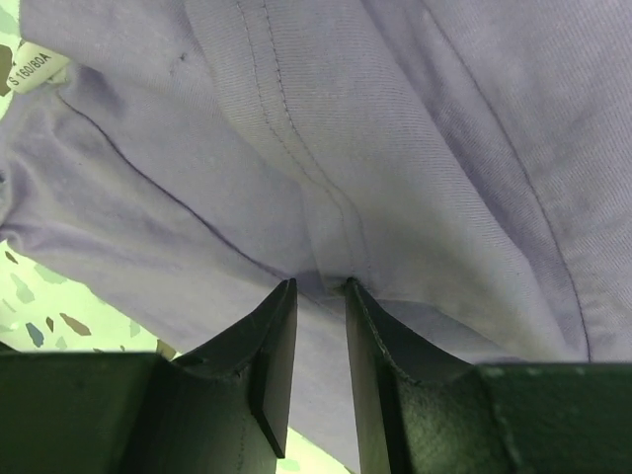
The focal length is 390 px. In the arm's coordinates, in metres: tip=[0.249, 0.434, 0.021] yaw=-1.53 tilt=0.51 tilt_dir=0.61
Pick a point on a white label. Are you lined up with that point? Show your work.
White label: at (36, 63)
Where the gripper would land: (321, 288)
Error right in the image ≈ -0.099 m
Error up in the image ≈ 0.079 m
Image right, in the arm's axes = (cos(yaw), sin(yaw)) = (cos(-1.53), sin(-1.53)) = (0.041, -0.999)
Image up, in the arm's axes = (-sin(yaw), cos(yaw)) = (0.999, 0.041)
Move = error right × image right + error up × image up = -0.099 × (0.041, -0.999) + 0.079 × (0.999, 0.041) = (0.075, 0.102) m
Goal = tip + move = (0.249, 0.434) + (0.075, 0.102) = (0.324, 0.536) m
Length of the move = √(0.075² + 0.102²) = 0.127 m
Lined up (within 0.02 m)? 0.127 ≥ 0.02, so no
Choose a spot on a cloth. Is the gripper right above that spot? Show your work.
Cloth: at (429, 150)
Where the gripper would land: (321, 288)
Error right in the image ≈ 0.035 m
Error up in the image ≈ 0.059 m
Image right, in the arm's axes = (cos(yaw), sin(yaw)) = (cos(-1.53), sin(-1.53)) = (0.041, -0.999)
Image up, in the arm's axes = (-sin(yaw), cos(yaw)) = (0.999, 0.041)
Move = error right × image right + error up × image up = 0.035 × (0.041, -0.999) + 0.059 × (0.999, 0.041) = (0.060, -0.033) m
Goal = tip + move = (0.249, 0.434) + (0.060, -0.033) = (0.309, 0.401) m
Length of the move = √(0.060² + (-0.033)²) = 0.068 m
Lined up (within 0.02 m)? 0.068 ≥ 0.02, so no
